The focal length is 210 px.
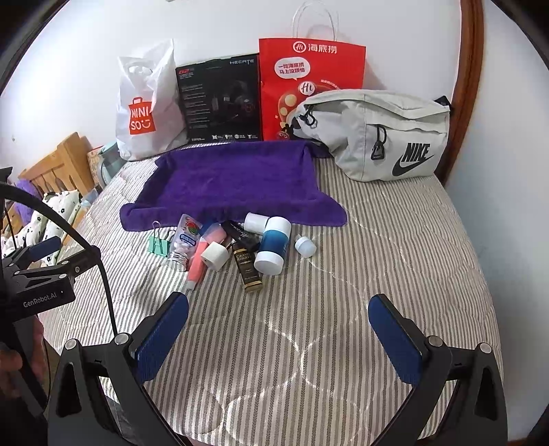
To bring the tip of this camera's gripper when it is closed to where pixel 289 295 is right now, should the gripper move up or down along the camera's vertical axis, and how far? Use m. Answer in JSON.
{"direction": "down", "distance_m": 0.041}

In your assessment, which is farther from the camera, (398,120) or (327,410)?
(398,120)

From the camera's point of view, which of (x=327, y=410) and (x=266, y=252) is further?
(x=266, y=252)

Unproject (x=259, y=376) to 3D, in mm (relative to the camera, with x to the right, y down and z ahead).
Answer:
(-21, 157, 192)

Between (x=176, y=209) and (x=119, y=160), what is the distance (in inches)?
18.25

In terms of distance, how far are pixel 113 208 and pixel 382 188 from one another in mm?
601

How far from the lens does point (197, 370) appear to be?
0.633 feet

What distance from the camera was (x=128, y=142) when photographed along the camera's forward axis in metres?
0.444

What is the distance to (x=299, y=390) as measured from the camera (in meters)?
0.181

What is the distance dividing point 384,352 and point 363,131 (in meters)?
0.345

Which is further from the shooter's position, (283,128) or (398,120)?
(283,128)

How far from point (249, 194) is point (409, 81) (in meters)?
0.555

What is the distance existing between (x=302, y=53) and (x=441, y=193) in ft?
1.463

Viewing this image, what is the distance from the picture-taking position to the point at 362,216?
0.338m

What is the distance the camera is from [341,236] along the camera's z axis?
31.3 centimetres

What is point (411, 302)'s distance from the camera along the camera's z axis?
23.8 cm

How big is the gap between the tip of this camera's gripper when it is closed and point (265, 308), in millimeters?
128

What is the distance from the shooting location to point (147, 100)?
36.5 cm

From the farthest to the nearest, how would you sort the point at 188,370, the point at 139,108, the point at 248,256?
1. the point at 139,108
2. the point at 248,256
3. the point at 188,370

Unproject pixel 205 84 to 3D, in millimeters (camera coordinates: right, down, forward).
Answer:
(-179, -359, 394)

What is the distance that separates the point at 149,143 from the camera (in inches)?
17.91

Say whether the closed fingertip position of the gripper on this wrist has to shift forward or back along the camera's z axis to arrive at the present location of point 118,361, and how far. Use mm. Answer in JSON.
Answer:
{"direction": "back", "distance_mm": 81}

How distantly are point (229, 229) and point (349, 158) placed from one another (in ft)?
0.845

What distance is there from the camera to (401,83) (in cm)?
40.3

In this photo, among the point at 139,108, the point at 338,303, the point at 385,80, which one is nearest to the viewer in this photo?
the point at 338,303

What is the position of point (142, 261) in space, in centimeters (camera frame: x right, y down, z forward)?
(-22.2, 4.5, 29.0)

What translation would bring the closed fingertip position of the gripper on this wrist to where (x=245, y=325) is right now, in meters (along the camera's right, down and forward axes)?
(-0.041, 0.072, 0.101)
